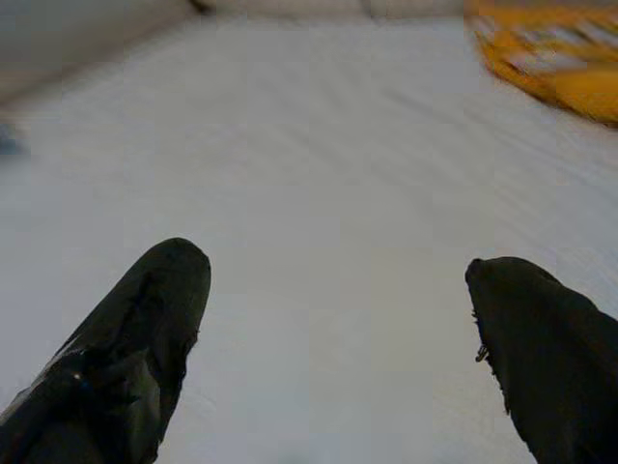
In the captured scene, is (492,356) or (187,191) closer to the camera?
(492,356)

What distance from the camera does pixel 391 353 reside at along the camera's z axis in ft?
0.852

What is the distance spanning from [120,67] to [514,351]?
95.3 centimetres

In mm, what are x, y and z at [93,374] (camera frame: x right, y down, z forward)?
(-33, 22, 58)

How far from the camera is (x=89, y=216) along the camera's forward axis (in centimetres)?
40.1

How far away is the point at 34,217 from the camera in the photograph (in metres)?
0.403

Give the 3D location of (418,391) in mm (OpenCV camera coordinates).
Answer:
(67, 100, 238)

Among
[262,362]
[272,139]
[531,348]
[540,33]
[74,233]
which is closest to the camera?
[531,348]

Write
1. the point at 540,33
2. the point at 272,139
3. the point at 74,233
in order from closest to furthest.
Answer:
the point at 74,233
the point at 272,139
the point at 540,33

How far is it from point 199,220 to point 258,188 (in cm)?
7.6

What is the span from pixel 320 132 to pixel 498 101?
0.888 feet

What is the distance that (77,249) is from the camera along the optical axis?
360 mm

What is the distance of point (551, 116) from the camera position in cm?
51.5

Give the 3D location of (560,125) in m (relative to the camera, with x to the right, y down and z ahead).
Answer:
(0.321, -0.133, 0.495)

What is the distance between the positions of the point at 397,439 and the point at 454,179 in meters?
0.283

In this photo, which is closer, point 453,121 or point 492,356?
point 492,356

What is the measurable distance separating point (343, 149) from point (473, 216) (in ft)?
0.594

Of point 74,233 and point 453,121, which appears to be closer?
point 74,233

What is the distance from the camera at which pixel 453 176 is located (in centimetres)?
42.1

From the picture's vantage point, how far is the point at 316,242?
35.1 centimetres

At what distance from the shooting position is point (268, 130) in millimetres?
529

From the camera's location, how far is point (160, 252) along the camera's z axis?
8.8cm

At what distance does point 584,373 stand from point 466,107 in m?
0.556
